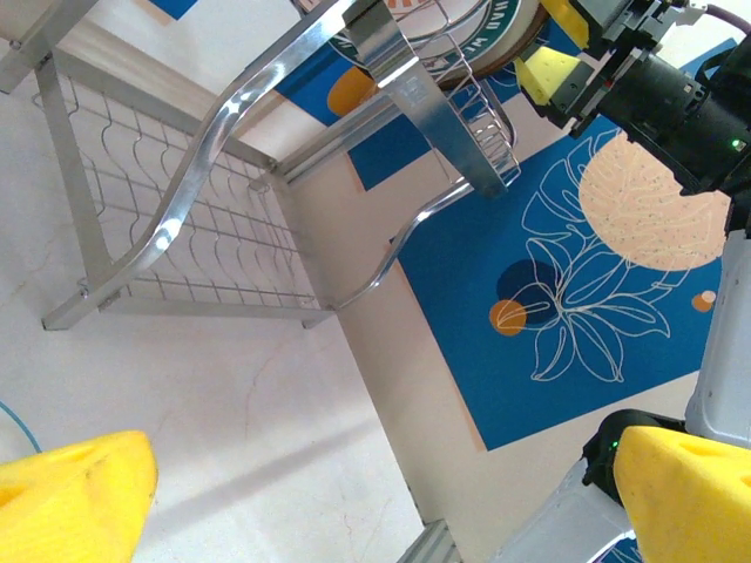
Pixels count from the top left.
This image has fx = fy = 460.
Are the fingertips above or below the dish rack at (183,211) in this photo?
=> below
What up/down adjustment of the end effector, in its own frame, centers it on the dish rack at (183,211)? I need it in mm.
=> down by 30
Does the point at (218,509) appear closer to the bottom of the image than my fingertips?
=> yes
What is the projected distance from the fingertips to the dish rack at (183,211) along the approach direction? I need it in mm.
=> 260
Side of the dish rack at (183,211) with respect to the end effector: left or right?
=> left
